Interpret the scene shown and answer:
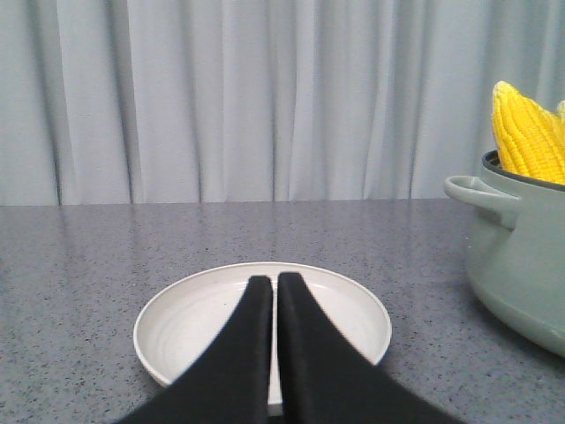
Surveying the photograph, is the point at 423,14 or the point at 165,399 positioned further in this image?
the point at 423,14

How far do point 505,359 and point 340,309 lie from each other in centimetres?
12.8

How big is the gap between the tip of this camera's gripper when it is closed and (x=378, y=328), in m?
0.24

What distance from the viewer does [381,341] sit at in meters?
0.32

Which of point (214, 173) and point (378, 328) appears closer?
point (378, 328)

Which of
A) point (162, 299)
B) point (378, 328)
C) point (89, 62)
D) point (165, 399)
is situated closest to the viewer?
point (165, 399)

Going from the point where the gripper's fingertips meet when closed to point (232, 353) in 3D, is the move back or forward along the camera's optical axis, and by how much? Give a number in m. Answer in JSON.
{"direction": "back", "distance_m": 0.041}

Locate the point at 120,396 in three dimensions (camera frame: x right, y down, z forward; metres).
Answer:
(-0.103, 0.138, 0.299)

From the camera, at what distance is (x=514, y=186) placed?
32.6 cm

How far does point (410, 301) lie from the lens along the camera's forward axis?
0.42 m

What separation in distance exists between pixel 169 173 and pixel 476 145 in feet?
1.74

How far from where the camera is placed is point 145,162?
0.74 metres

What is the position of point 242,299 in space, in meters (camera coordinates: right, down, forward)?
(-0.007, 0.025, 0.102)

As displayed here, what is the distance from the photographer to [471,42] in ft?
2.30

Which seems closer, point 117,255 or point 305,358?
point 305,358

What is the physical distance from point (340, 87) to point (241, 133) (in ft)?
0.60

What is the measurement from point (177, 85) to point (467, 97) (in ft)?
1.56

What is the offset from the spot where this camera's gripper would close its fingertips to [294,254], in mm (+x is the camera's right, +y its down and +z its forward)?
(26, 46, 413)

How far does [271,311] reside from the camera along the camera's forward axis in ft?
0.32

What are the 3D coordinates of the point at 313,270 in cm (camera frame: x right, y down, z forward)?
(4.0, 7.6, 42.6)

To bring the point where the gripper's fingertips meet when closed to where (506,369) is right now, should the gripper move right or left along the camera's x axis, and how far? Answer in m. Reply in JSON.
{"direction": "right", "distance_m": 0.168}

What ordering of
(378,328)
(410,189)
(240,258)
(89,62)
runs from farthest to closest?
(410,189), (89,62), (240,258), (378,328)

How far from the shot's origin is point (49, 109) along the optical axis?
0.74 metres

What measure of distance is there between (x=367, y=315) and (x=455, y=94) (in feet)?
1.65

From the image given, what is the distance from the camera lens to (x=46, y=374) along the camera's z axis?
323mm

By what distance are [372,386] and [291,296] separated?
0.04 m

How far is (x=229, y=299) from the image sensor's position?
1.330 ft
